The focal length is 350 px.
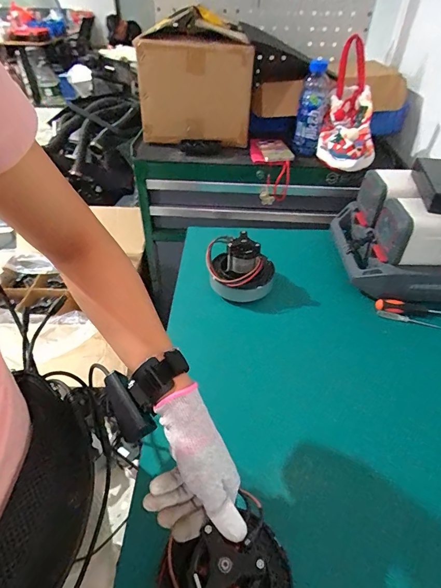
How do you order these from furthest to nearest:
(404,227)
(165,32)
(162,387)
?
(165,32)
(404,227)
(162,387)

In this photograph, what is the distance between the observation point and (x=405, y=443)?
0.63 meters

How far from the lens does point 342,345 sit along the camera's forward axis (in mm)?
715

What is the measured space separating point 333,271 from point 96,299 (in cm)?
53.8

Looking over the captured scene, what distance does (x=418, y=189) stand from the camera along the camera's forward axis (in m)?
0.69

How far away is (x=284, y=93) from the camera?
121.3cm

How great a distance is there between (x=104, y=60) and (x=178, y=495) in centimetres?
204.5

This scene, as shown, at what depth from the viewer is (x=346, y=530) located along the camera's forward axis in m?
0.61

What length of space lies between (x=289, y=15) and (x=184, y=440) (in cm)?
111.9

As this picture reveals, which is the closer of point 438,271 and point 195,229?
point 438,271

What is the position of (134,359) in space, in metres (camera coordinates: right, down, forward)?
(-0.083, 0.063, 0.342)

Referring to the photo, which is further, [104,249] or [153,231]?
[153,231]

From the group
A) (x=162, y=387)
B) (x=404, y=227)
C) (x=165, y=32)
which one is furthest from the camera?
(x=165, y=32)

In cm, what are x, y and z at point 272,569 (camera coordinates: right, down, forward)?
(5.0, 26.7, 34.3)

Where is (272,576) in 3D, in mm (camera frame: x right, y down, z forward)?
(50, 271, 339)

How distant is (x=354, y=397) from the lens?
0.70 m

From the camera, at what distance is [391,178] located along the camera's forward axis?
75.3 centimetres

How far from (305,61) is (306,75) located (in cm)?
3.4

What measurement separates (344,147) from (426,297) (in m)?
0.40

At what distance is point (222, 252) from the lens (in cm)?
68.0

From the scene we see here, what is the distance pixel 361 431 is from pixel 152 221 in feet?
2.43

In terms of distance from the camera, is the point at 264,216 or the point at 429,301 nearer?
the point at 429,301

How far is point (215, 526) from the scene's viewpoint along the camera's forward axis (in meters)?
0.31
